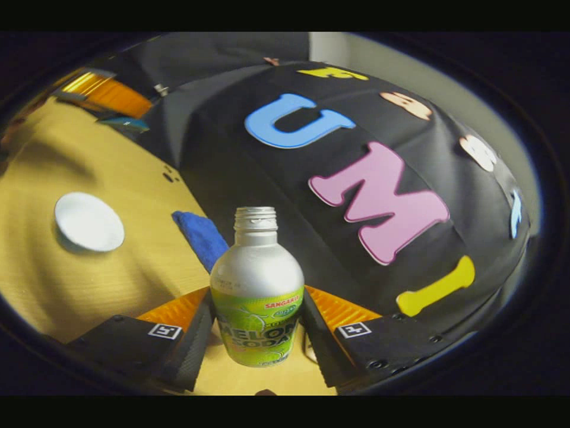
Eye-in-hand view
Prompt: Is it point <269, 109> or point <148, 231> that's farther from the camera?
A) point <269, 109>
B) point <148, 231>
Response: A

Prompt: What's the depth to point <167, 145>?
A) 234.3 cm
B) 25.7 cm
C) 112.1 cm
D) 53.7 cm
Response: D

Prompt: I'm trying to figure out if point <281, 190> or point <149, 222> is closer to the camera. Which?
A) point <281, 190>
B) point <149, 222>
Response: B

Prompt: What is the depth value of point <377, 204>?
A) 10.6 cm
B) 17.2 cm
C) 27.7 cm
D) 44.7 cm
Response: D

